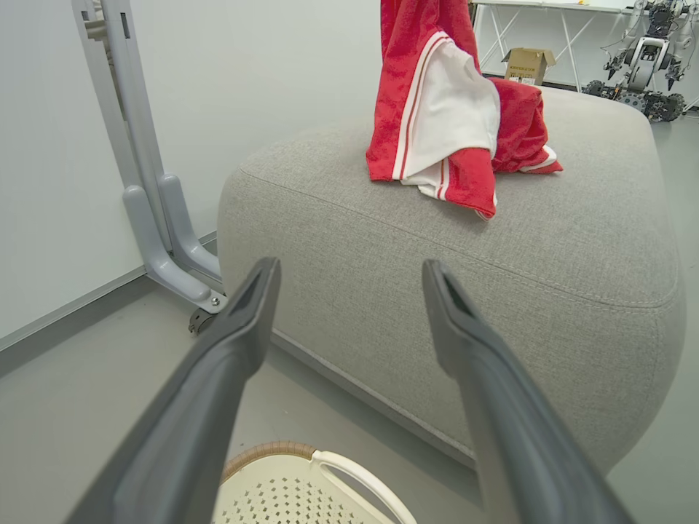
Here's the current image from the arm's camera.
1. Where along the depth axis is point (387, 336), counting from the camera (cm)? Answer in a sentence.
It's 38.4 centimetres away.
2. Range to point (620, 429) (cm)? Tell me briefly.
Close to 31.1 centimetres.
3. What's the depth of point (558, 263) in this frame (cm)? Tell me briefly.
31.3 centimetres, roughly.
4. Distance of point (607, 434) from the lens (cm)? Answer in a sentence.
It's roughly 31.4 centimetres from the lens.
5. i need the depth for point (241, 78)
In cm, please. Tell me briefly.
Roughly 71.6 centimetres.
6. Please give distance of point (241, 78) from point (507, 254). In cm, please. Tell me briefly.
Just about 65.4 centimetres.
